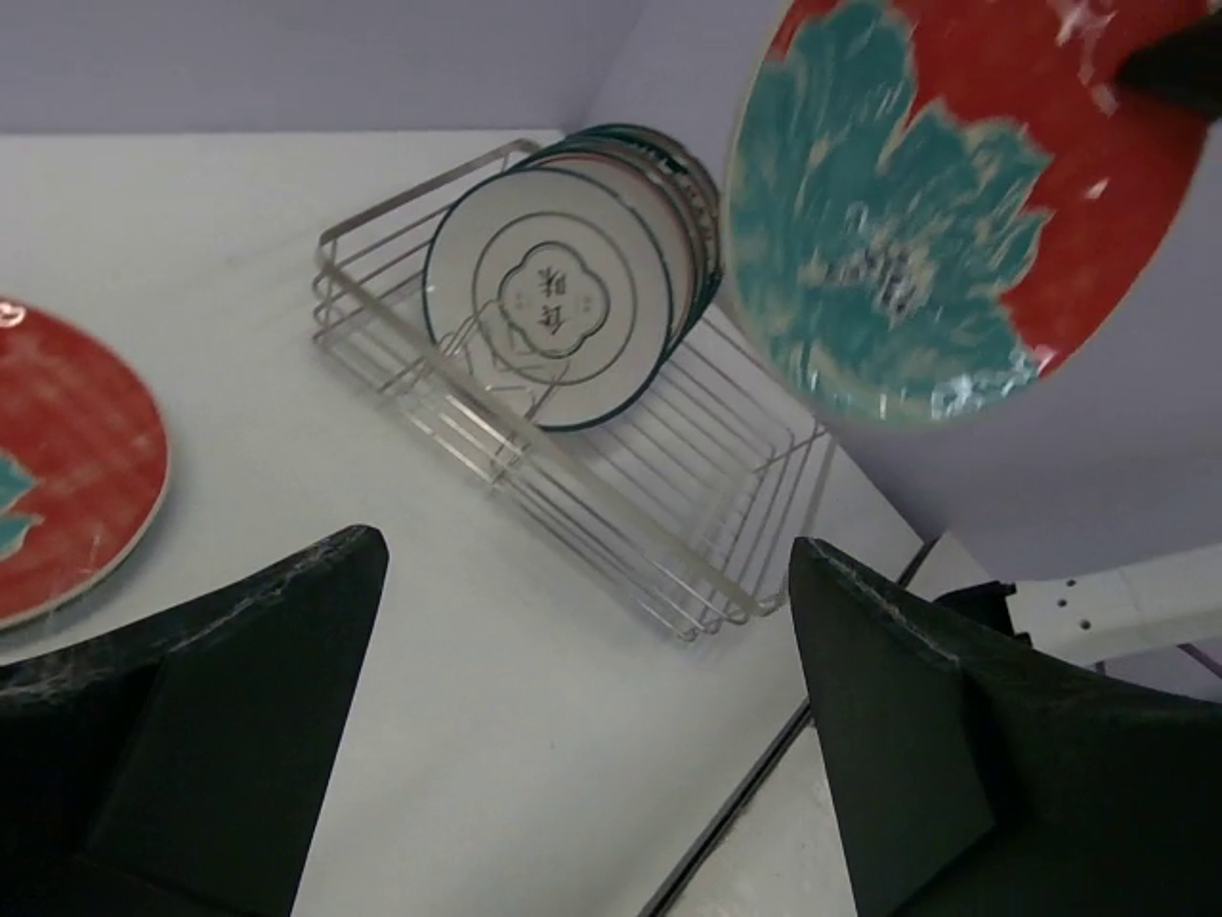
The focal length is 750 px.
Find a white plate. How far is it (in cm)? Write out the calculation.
Pixel: (541, 256)
Opposite edges: (455, 207), (649, 377)
Apparent size = √((649 − 455)² + (377 − 207)²) = 258 px
Real size ≈ 19.0 cm
Distance from the camera = focal length × real size / apparent size = 750 × 19.0 / 258 = 55.2 cm
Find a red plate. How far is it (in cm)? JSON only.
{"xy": [83, 430], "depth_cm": 41.7}
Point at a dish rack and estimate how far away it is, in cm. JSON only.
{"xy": [680, 497], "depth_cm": 68.3}
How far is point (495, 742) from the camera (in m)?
0.468
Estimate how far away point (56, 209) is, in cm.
52.3
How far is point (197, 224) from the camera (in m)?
0.580
